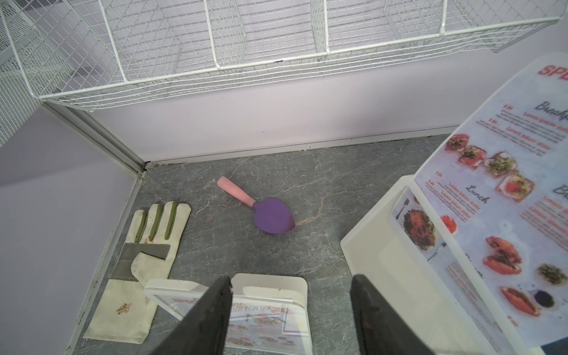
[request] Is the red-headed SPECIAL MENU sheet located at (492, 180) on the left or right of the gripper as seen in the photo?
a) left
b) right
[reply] b) right
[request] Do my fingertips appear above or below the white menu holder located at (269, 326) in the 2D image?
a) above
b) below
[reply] a) above
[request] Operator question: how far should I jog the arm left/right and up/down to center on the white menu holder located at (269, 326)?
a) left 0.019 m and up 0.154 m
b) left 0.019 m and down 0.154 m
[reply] b) left 0.019 m and down 0.154 m
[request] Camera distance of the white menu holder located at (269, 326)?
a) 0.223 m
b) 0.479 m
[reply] a) 0.223 m
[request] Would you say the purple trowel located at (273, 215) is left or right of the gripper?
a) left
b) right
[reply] a) left
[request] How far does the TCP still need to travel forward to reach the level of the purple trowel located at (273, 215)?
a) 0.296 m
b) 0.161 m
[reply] a) 0.296 m
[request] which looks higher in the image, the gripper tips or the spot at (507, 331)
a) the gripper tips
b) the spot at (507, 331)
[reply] a) the gripper tips
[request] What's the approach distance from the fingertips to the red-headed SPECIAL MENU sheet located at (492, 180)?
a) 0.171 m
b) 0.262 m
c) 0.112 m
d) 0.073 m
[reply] d) 0.073 m
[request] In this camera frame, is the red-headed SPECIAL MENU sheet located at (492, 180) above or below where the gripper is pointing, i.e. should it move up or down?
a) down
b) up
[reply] b) up
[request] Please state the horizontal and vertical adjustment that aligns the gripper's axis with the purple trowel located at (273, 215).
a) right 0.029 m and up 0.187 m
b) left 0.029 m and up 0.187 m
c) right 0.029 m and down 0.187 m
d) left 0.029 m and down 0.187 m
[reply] d) left 0.029 m and down 0.187 m
